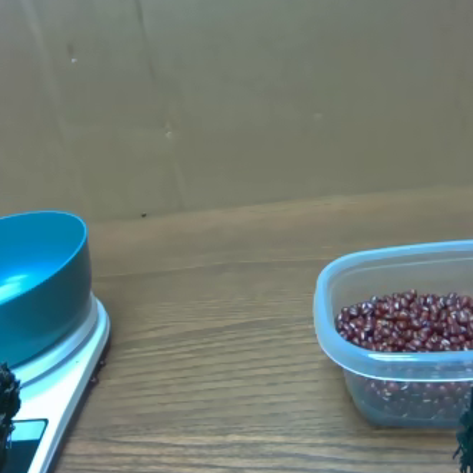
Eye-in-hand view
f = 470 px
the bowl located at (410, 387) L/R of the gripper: right
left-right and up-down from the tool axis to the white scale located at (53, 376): left 5.7 in, then down 6.9 in
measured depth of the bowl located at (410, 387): 10.0 in
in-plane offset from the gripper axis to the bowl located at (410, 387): right 3.5 in, then down 4.6 in
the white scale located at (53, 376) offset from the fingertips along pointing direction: 7.6 in
